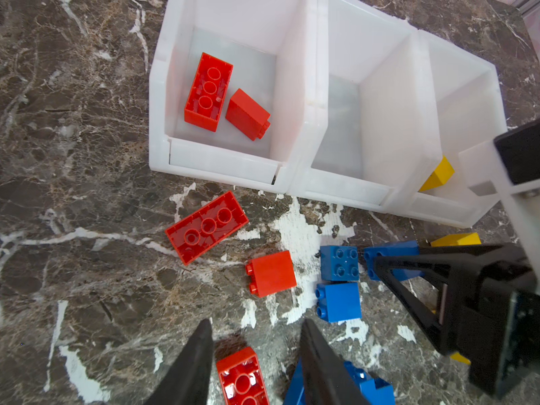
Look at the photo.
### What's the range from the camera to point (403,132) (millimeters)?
239 millimeters, roughly.

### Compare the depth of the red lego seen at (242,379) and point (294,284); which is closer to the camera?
Should be the red lego seen at (242,379).

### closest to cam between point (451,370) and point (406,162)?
Looks like point (406,162).

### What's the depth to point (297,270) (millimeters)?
It's 235 millimeters away.

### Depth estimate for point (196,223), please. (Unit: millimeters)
The camera is 190 millimeters from point (196,223).

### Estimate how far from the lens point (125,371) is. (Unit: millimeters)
Depth: 168 millimeters.

